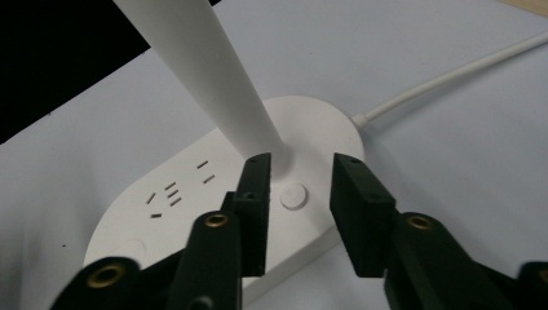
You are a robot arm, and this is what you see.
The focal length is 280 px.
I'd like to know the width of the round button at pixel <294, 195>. Roughly 1.4 cm
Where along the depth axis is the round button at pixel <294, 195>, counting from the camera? Roughly 14.5 cm
